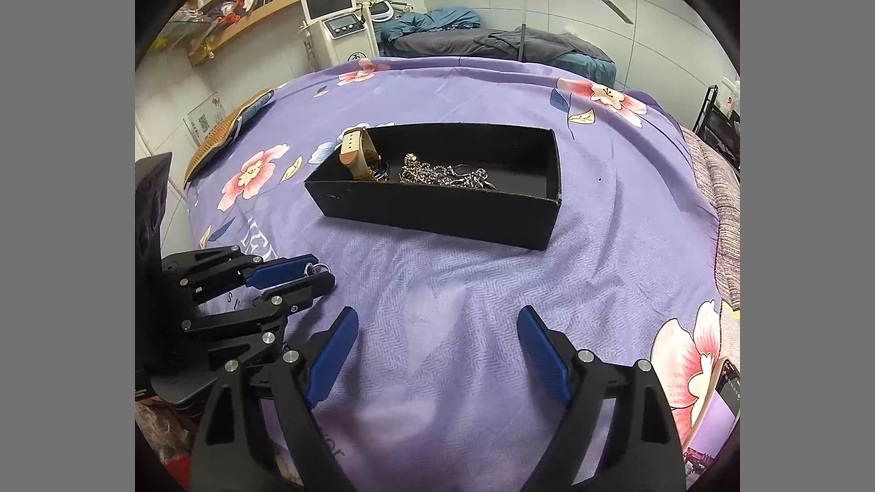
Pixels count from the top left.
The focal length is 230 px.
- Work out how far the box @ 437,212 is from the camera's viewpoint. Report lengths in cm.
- I'd say 14.8 cm.
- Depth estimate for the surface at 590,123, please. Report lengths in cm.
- 22.4 cm.
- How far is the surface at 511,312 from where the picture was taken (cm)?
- That's 12.0 cm.
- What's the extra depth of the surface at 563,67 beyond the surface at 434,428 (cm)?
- 46.1 cm more distance.
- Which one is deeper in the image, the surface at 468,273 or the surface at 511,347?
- It's the surface at 468,273.
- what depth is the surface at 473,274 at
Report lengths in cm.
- Maybe 14.0 cm.
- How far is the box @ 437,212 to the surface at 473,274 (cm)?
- Estimated: 4.5 cm.
